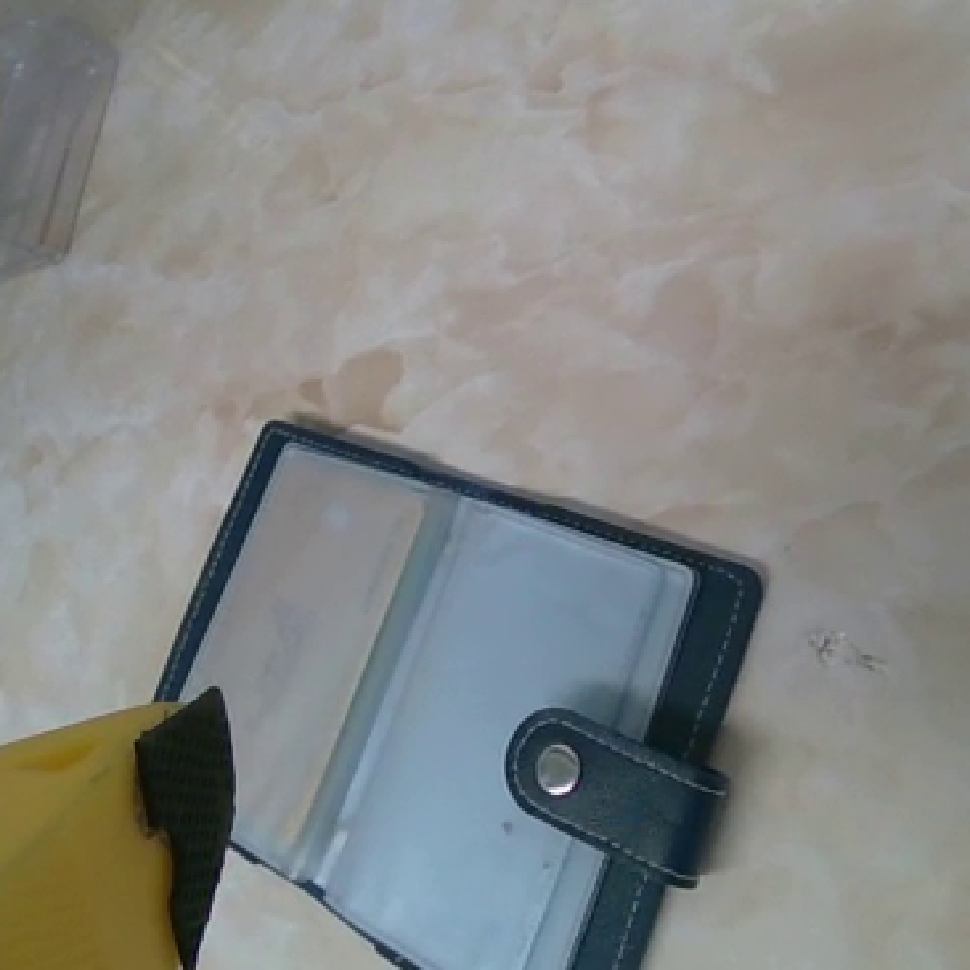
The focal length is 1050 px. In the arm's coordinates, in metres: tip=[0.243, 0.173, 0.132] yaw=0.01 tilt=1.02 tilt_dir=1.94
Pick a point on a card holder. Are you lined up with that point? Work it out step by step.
Card holder: pixel (475, 679)
Where the gripper would land if lowered vertically: (940, 817)
Error right in the image: about -0.097 m
Error up in the image: about 0.032 m
Image right, in the arm's axes = (cos(yaw), sin(yaw)) = (cos(0.01), sin(0.01)) = (1.000, 0.010)
Image up, in the arm's axes = (-sin(yaw), cos(yaw)) = (-0.010, 1.000)
Move = error right * image right + error up * image up = -0.097 * (1.000, 0.010) + 0.032 * (-0.010, 1.000) = (-0.097, 0.031) m
New position = tip + move = (0.243, 0.173) + (-0.097, 0.031) = (0.146, 0.204) m
Distance to move = sqrt((-0.097)^2 + 0.031^2) = 0.102 m
Lined up (within 0.02 m)? 0.102 >= 0.02, so no
